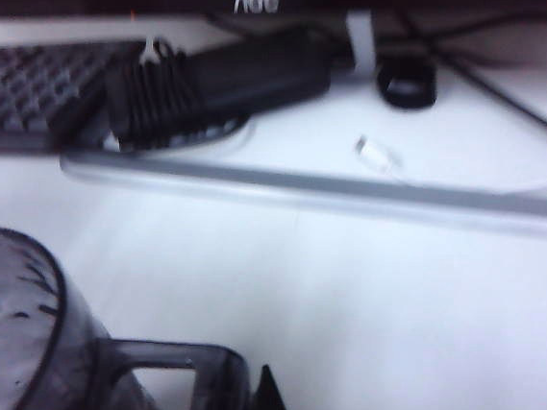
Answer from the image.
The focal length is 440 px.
### What's farther from the viewpoint: the surface at (335, 220) or the surface at (65, 204)? Answer in a sentence.
The farther one is the surface at (65, 204).

### What's farther from the viewpoint: the surface at (413, 265) or the surface at (492, 131)? Answer in a sentence.
The farther one is the surface at (492, 131).

### What's farther from the viewpoint: the surface at (416, 218) or the surface at (474, 277)? Answer in a sentence.
The farther one is the surface at (416, 218).

